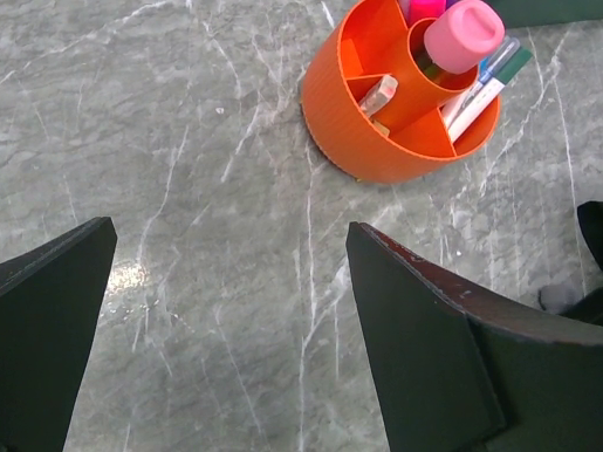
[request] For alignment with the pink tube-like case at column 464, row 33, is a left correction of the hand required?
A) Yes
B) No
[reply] B)
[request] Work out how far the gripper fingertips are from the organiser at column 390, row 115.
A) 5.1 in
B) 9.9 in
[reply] B)
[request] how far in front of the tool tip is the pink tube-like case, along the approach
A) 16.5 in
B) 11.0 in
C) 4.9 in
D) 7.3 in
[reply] D)
